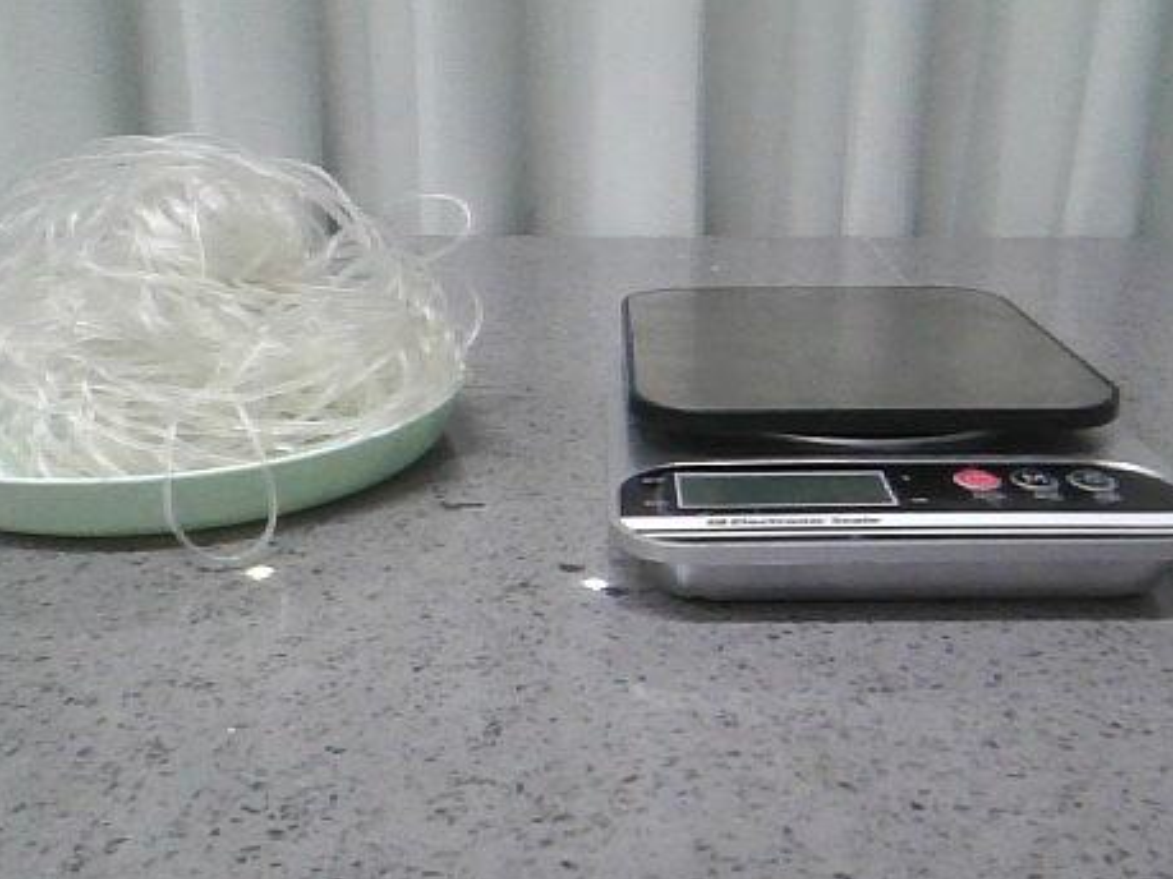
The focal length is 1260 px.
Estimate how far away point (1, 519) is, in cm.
33.3
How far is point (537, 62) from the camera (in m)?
0.802
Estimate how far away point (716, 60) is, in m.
0.790
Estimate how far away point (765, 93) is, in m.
0.811
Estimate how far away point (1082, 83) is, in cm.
73.9
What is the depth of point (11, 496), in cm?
32.6
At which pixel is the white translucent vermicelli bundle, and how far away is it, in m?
(159, 305), 0.343 m
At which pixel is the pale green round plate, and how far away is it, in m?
(106, 456), 0.343 m
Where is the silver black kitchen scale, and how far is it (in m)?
(859, 445), 0.343 m
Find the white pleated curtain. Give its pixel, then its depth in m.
(566, 95), 0.804 m
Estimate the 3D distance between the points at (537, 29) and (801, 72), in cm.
16.9
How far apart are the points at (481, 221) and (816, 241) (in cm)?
21.8
